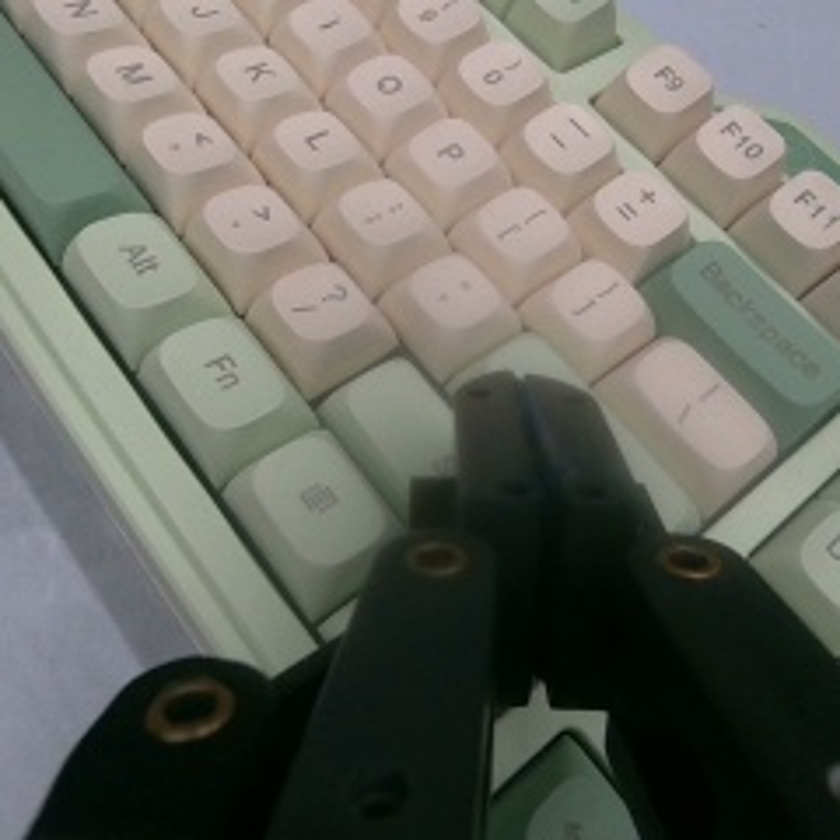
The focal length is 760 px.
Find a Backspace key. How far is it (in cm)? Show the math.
Location: (743, 344)
Endpoints: (673, 263), (829, 419)
Apparent size = √((829 - 673)² + (419 - 263)²) = 221 px
Actual size ≈ 3.6 cm
Depth = focal length · actual size / apparent size = 760 · 3.6 / 221 = 12.4 cm
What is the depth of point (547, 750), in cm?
8.9
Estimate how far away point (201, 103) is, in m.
0.14
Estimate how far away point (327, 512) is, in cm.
10.1
